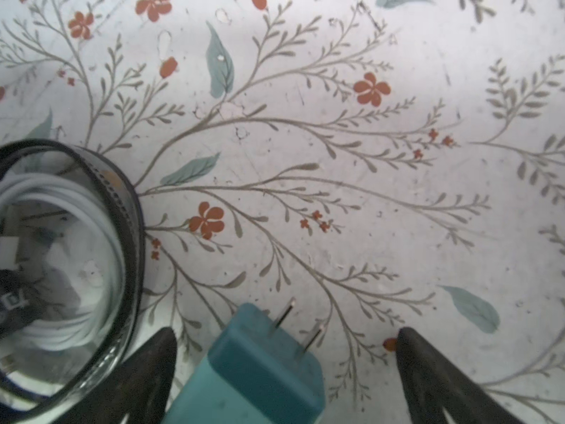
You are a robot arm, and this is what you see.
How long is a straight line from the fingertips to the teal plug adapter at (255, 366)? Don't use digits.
Two centimetres.
